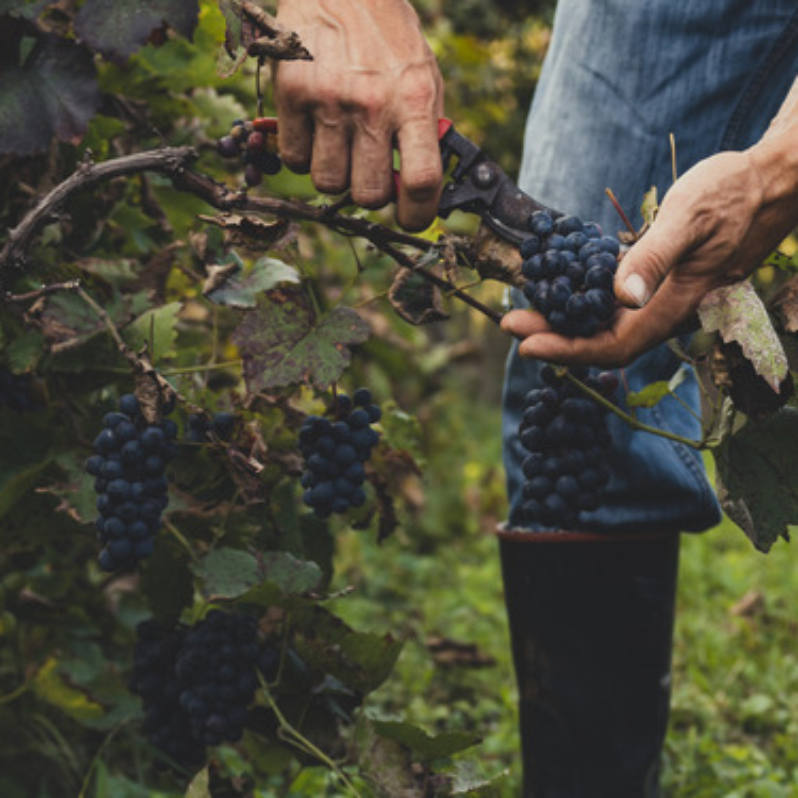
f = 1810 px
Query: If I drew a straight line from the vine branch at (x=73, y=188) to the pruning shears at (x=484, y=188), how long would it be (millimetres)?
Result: About 227 mm apart.
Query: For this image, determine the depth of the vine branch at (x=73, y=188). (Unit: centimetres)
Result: 99.8 cm or so.
